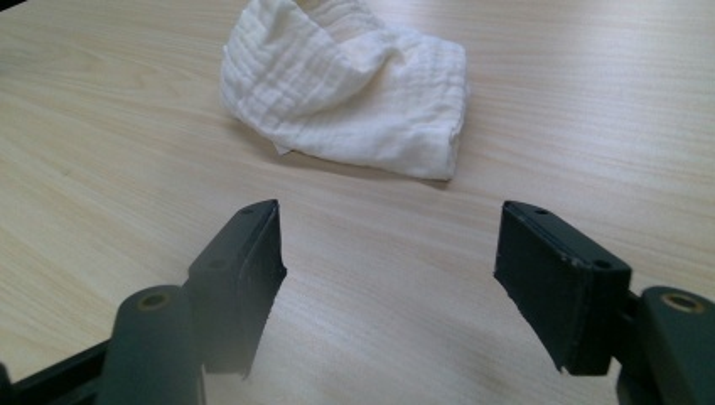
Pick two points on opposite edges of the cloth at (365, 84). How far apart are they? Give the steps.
Actual size ≈ 14.4 cm
Endpoints: (223, 59), (465, 103)
Size in the image = sqrt((465 - 223)^2 + (103 - 59)^2) = 246 px
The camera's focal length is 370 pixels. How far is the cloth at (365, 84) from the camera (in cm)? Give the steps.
Depth = focal length * actual size / size in the image = 370 * 14.4 / 246 = 21.7 cm
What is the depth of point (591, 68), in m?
0.23
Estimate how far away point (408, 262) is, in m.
0.15
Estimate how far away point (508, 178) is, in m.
0.17
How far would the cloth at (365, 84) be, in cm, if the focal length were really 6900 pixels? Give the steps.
Depth = focal length * actual size / size in the image = 6900 * 14.4 / 246 = 403.9 cm
